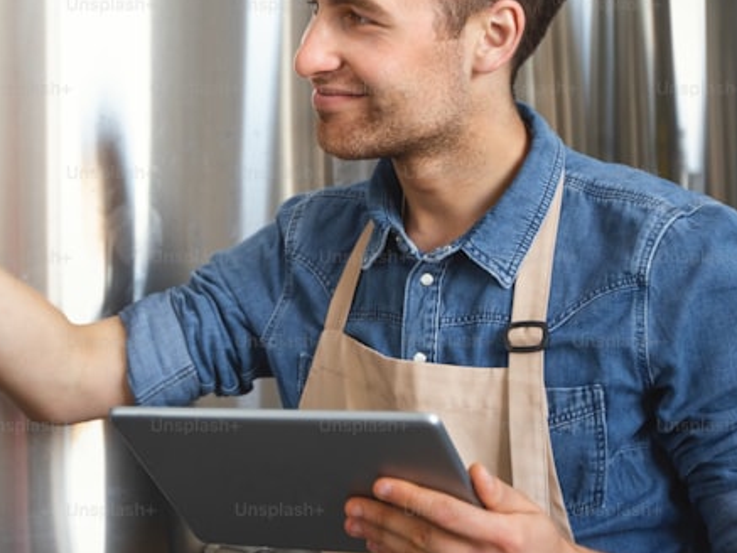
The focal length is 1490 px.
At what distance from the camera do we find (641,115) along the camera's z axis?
3853 mm

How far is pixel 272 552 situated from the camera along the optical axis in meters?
1.87

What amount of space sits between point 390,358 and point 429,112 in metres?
0.25

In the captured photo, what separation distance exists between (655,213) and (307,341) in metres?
0.43

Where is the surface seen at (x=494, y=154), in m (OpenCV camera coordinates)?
(0.13, -0.13, 1.59)

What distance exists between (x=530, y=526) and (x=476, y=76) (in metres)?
0.51

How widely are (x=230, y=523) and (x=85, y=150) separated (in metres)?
0.54

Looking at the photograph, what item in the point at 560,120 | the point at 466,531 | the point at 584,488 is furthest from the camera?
the point at 560,120

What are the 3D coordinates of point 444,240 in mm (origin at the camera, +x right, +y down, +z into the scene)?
(80, -39, 1606)

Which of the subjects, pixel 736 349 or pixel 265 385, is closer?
pixel 736 349

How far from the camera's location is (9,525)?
68.1 inches

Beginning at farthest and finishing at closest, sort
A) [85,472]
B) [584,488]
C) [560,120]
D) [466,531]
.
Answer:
1. [560,120]
2. [85,472]
3. [584,488]
4. [466,531]

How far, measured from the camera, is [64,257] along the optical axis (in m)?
1.75

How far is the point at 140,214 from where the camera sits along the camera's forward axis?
1.81 meters

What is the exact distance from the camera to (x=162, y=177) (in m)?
1.82

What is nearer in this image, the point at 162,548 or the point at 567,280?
the point at 567,280

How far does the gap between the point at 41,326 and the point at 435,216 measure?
444mm

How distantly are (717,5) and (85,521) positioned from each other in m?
3.52

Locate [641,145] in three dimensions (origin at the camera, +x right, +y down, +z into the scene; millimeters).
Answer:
(684, -332, 3855)

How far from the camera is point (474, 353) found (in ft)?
5.02

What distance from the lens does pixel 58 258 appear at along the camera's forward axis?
175 centimetres

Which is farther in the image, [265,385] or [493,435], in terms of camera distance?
[265,385]

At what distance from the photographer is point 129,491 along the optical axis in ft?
5.89
